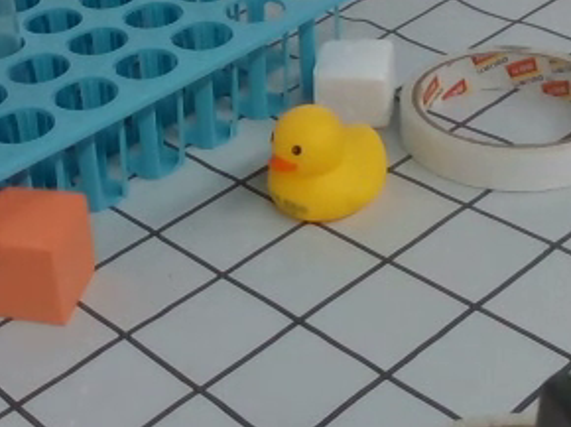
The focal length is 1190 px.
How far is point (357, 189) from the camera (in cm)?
47.7
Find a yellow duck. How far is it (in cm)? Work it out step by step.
Pixel: (329, 168)
Opposite edges: (270, 163), (386, 163)
Size in the image = 386 - 270 = 116 px
True size ≈ 4.9 cm
Depth = focal length × true size / size in the image = 1190 × 4.9 / 116 = 50.3 cm
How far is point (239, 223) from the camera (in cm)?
48.3
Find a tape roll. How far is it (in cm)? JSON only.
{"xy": [483, 164], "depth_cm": 48.9}
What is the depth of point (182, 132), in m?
0.521
